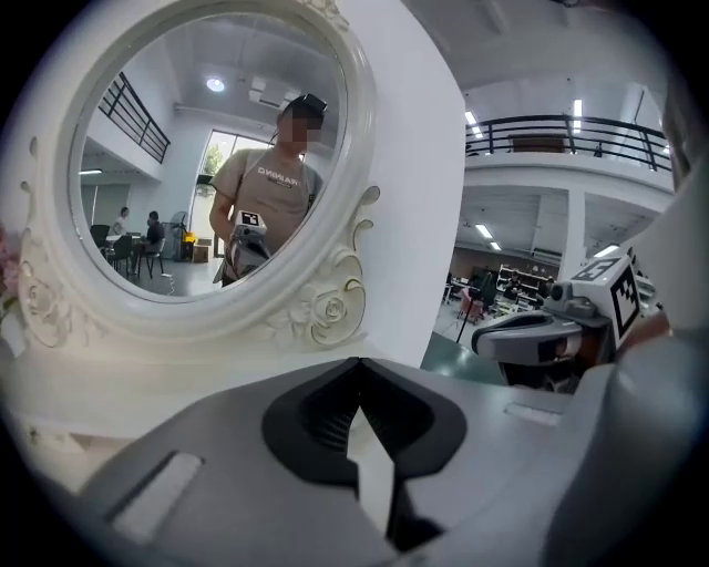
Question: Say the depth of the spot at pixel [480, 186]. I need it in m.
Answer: Around 2.052 metres.

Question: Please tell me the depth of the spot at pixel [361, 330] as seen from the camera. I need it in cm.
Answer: 35.4 centimetres, roughly.

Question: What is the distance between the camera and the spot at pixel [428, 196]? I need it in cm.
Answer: About 48.4 centimetres from the camera.

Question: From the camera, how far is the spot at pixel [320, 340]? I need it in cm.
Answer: It's 29.1 centimetres away.

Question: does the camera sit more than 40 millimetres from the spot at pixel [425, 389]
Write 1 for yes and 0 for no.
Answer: 1

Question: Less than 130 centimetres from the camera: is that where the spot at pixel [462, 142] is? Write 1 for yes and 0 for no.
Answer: 1

